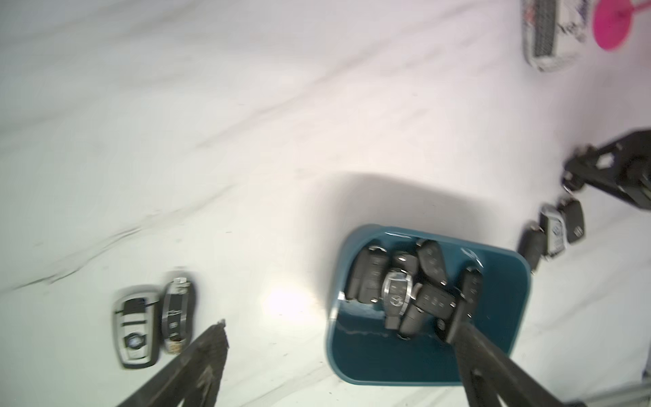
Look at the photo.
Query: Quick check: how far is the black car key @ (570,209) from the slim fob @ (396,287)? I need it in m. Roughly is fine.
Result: 0.30 metres
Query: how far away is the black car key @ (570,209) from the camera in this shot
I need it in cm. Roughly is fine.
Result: 34 centimetres
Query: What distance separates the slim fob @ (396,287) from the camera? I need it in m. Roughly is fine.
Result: 0.28 metres
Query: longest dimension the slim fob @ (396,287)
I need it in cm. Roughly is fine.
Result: 8 centimetres
